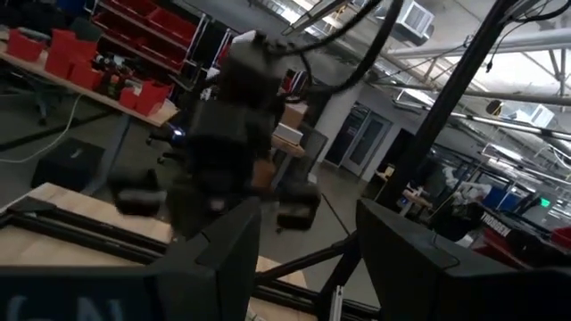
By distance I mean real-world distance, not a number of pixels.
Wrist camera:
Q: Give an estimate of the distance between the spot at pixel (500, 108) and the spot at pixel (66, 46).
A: 5.512 m.
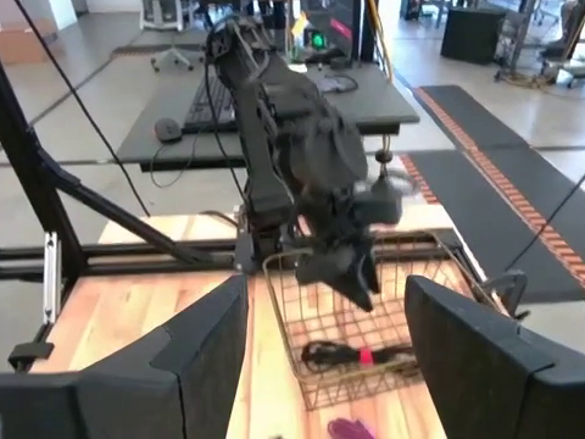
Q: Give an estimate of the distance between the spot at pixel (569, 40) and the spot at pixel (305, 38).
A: 4.432 m.
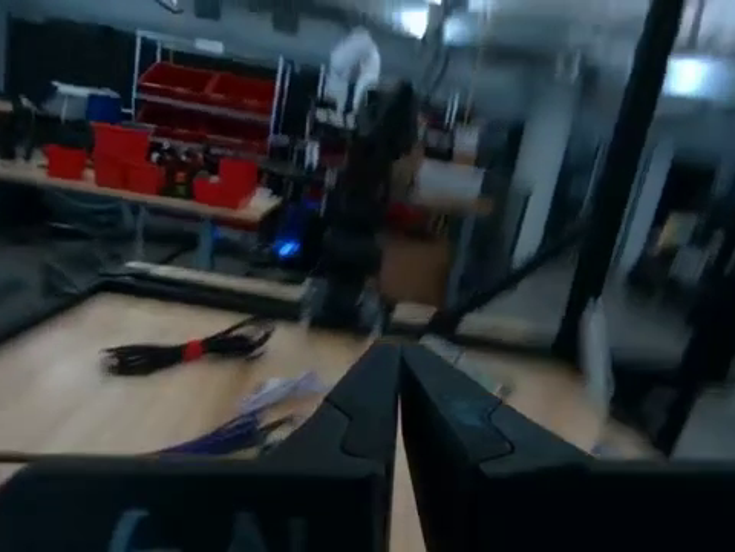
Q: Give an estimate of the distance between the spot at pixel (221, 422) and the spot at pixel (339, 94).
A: 2.003 m.
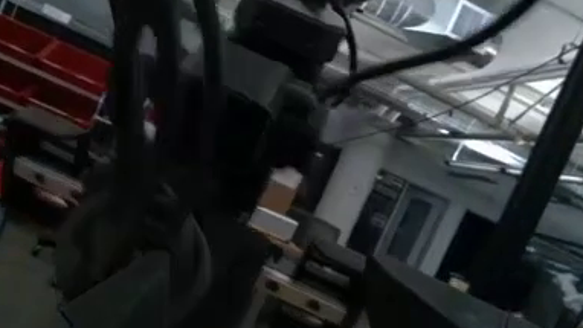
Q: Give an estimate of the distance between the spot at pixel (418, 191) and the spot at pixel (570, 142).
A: 4.461 m.
